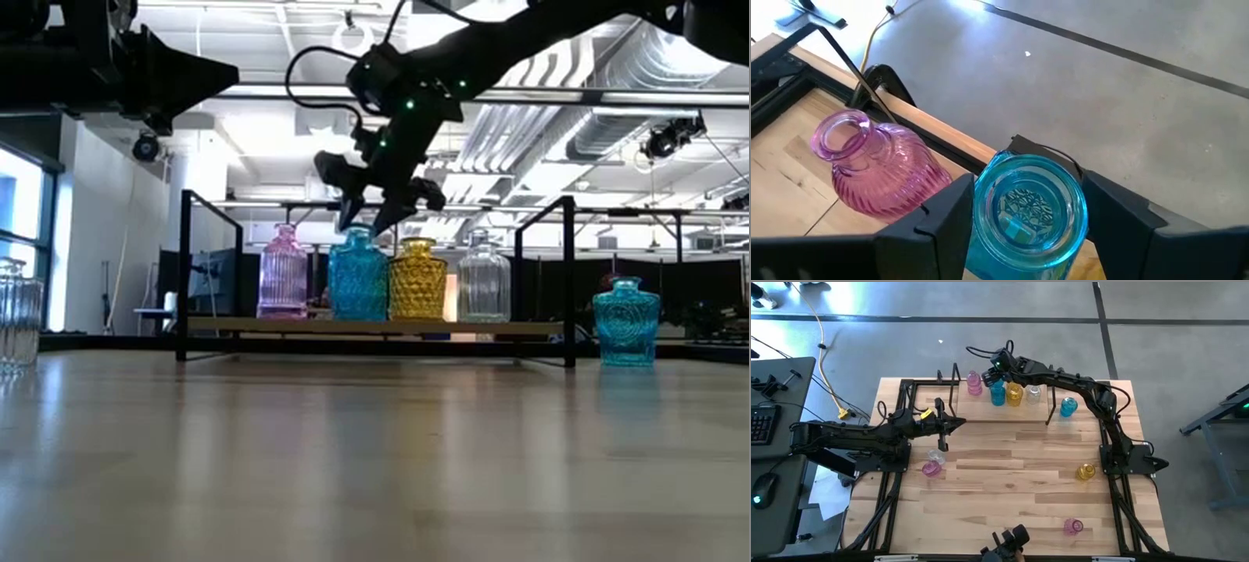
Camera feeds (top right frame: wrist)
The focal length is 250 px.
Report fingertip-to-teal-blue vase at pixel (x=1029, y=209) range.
Roughly 11 mm.
